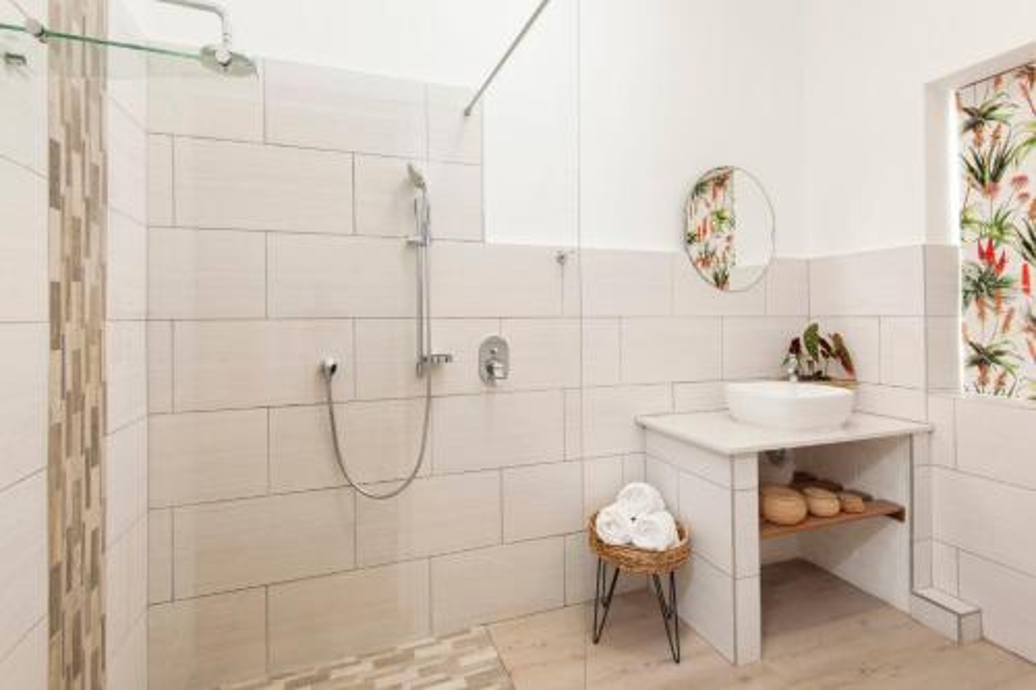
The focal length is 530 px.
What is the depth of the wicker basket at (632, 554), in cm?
162.9
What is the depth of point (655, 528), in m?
1.677
